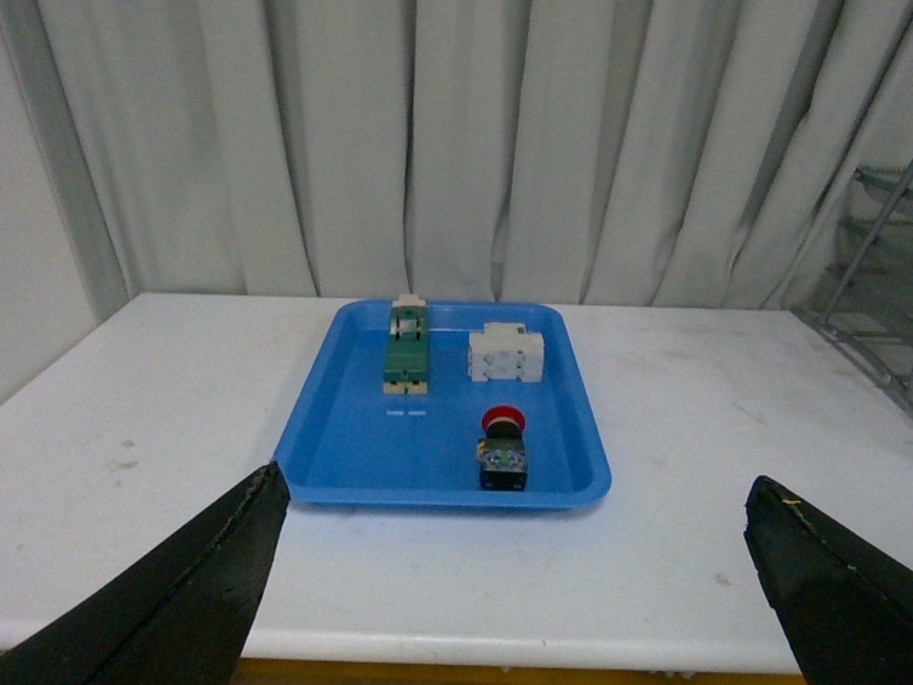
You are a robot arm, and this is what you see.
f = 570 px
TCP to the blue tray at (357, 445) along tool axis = 317 mm
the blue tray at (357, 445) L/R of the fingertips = left
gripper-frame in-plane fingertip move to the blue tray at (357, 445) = left: 96 mm, then down: 255 mm
